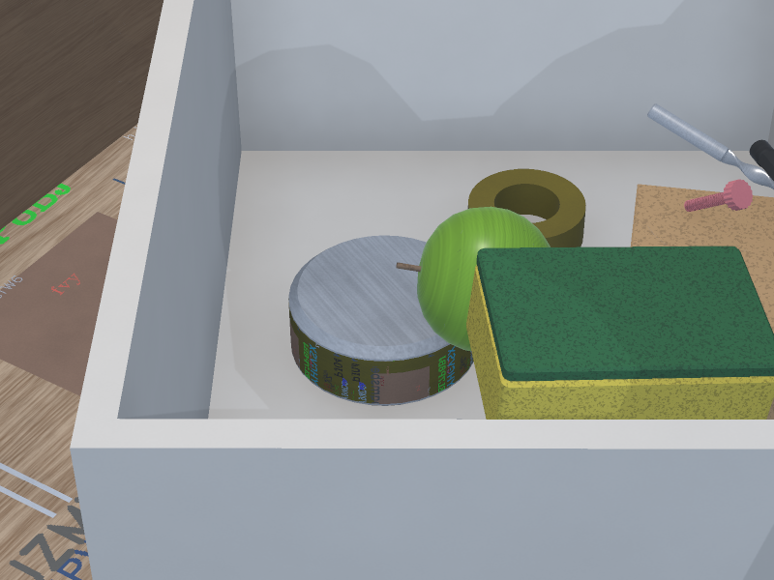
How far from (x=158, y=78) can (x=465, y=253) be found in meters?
0.142

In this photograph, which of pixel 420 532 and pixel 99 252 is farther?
pixel 99 252

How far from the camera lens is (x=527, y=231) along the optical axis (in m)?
0.706

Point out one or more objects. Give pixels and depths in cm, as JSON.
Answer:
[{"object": "can", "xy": [370, 326], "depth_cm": 74.3}, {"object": "sponge", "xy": [619, 333], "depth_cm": 58.6}]

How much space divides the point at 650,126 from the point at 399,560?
0.422 m

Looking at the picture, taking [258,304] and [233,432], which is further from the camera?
[258,304]

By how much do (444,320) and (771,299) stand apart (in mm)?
132

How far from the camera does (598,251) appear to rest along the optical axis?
24.31 inches

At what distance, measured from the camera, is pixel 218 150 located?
2.591ft

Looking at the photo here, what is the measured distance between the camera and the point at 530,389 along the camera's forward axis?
575mm

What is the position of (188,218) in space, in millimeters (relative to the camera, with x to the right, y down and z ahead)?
(-78, -28, 679)

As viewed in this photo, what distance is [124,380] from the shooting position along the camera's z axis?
0.523m

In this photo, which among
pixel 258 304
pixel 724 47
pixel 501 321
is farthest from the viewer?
pixel 724 47

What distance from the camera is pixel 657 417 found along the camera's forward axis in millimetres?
591

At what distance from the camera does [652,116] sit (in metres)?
0.721

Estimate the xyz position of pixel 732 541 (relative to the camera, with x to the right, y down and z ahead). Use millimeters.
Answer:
(105, 77, 524)

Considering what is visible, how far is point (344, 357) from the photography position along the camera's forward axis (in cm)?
73.6

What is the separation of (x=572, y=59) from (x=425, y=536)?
402mm
